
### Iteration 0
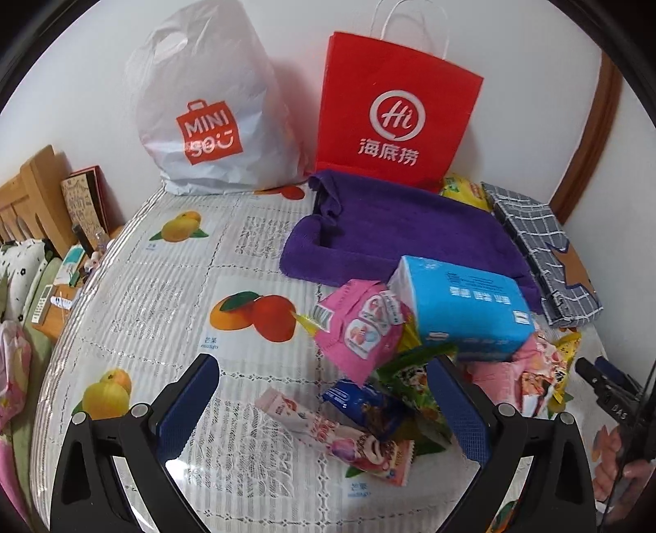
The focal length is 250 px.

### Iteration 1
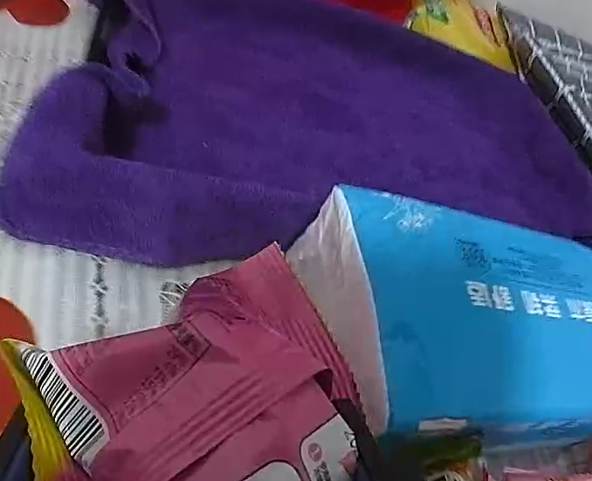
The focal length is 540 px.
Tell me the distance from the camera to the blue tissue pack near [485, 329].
16.5 centimetres
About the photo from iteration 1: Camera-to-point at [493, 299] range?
17.4 centimetres
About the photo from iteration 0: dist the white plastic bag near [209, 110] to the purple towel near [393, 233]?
31.3 centimetres
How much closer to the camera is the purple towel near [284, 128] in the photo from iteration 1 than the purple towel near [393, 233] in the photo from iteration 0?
6.4 centimetres
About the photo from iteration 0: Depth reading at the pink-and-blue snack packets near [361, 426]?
14.7 centimetres
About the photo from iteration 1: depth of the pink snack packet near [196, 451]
8.5 centimetres
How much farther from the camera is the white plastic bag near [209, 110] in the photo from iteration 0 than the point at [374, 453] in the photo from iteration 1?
17.1 centimetres
